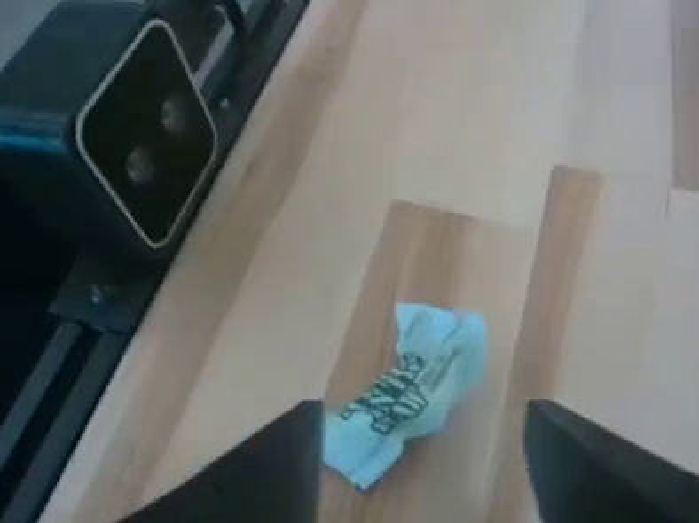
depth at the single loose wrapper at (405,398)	13.0 centimetres
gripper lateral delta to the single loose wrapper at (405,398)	0.3 centimetres to the left
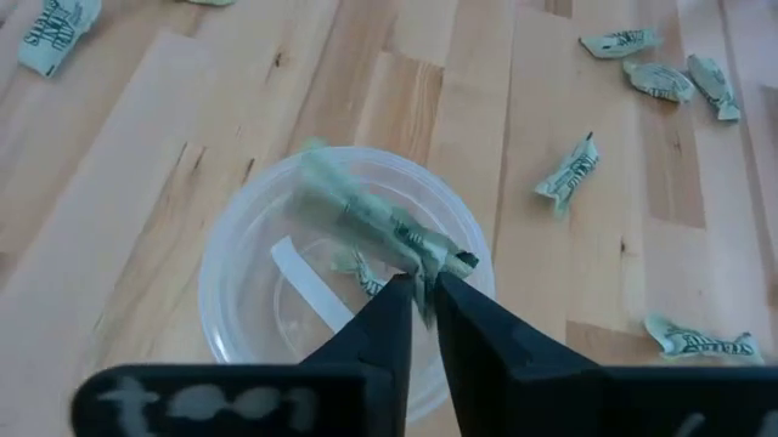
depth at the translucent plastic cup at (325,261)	19.6 centimetres
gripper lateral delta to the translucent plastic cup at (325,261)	4.4 centimetres to the left
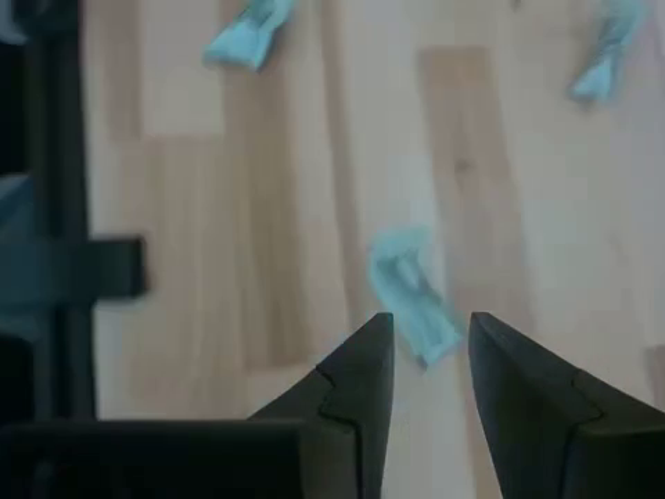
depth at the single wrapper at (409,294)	18.6 centimetres
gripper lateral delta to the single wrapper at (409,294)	0.3 centimetres to the left
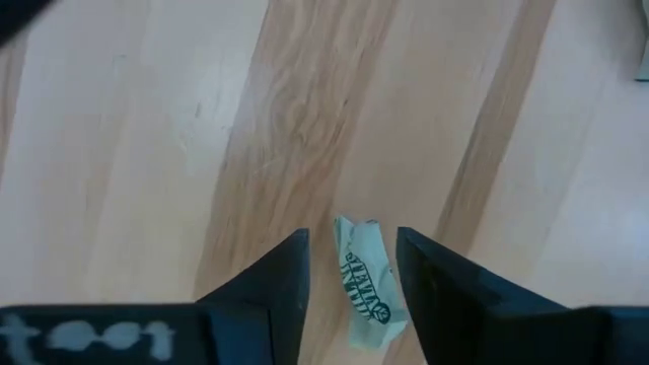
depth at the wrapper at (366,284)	12.8 centimetres
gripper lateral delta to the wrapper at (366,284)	0.5 centimetres to the right
